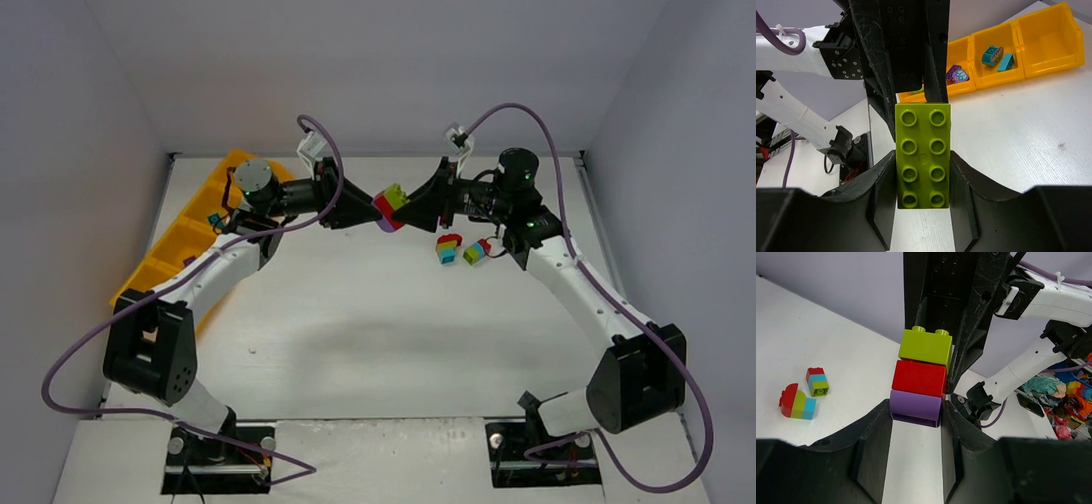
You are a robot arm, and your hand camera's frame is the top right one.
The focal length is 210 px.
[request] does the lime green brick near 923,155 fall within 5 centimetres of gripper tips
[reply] Yes.
